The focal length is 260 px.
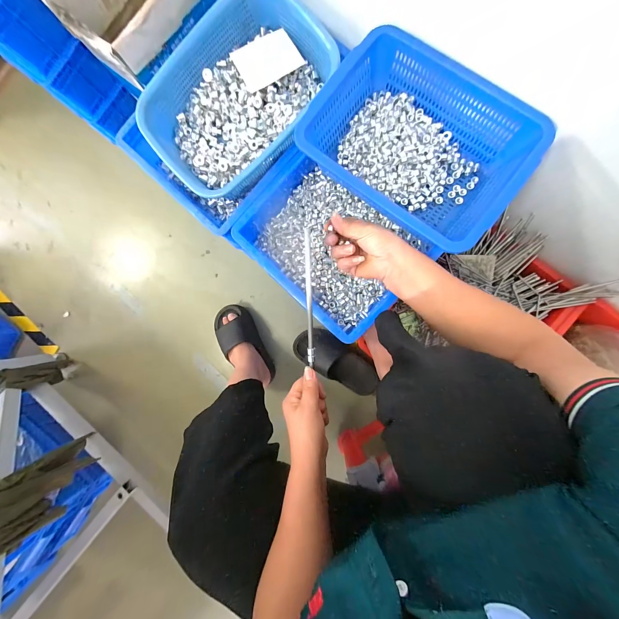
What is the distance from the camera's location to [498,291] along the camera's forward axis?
590 millimetres

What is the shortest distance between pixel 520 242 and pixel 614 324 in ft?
0.945

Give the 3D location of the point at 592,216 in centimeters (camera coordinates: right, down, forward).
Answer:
(48.4, -15.9, 44.6)

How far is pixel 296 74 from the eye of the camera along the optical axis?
0.493 m

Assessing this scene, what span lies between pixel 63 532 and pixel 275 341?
79.0 cm

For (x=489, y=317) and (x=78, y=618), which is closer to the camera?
(x=489, y=317)

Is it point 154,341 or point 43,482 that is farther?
point 154,341

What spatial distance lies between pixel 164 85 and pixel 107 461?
87.6cm

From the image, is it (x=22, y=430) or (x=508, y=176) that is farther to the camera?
(x=22, y=430)

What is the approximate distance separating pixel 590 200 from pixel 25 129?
1617mm

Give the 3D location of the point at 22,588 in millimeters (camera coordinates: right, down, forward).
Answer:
(-829, 805, 753)

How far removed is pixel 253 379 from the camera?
2.076ft

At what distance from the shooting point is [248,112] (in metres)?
0.492

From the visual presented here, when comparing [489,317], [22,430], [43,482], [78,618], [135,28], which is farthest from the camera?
[78,618]

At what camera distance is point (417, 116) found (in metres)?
0.440

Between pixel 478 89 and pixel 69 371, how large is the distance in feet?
4.143

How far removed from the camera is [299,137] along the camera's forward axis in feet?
1.262

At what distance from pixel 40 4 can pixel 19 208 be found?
718 mm

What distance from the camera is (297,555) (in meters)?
0.296

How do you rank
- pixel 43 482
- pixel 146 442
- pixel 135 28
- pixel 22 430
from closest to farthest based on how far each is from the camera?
pixel 135 28, pixel 43 482, pixel 22 430, pixel 146 442

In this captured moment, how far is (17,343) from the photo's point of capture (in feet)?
2.834

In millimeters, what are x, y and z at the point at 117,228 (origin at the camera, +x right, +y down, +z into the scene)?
(-634, -269, 864)

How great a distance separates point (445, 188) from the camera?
454mm
